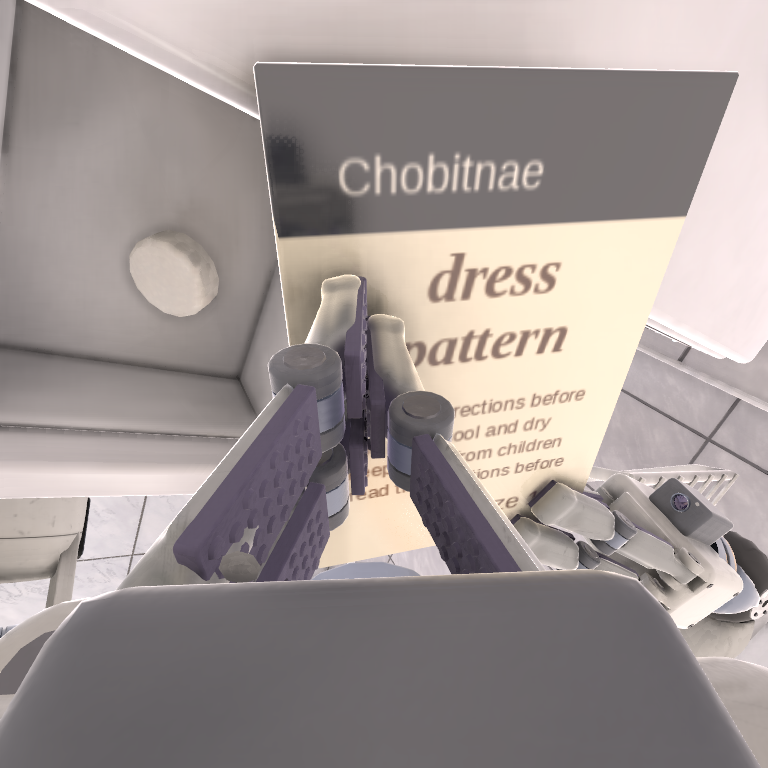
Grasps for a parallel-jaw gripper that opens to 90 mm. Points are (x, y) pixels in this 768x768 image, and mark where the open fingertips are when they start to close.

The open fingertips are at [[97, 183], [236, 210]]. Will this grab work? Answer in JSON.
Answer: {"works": false, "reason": "slips"}

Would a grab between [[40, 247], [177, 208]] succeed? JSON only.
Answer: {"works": false, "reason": "slips"}

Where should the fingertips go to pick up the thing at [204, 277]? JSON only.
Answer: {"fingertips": [[106, 281], [229, 248]]}

